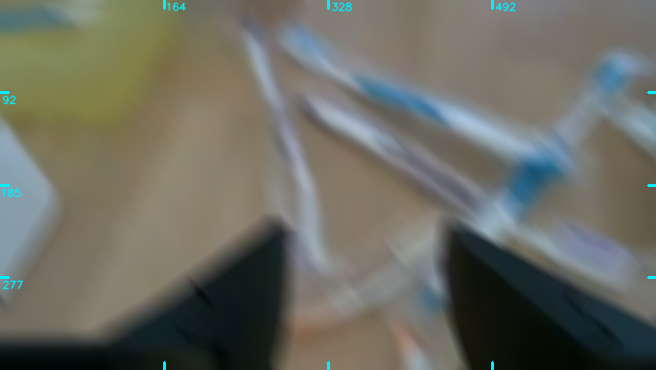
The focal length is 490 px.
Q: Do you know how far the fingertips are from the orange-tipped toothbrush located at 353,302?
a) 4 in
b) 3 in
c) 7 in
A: a) 4 in
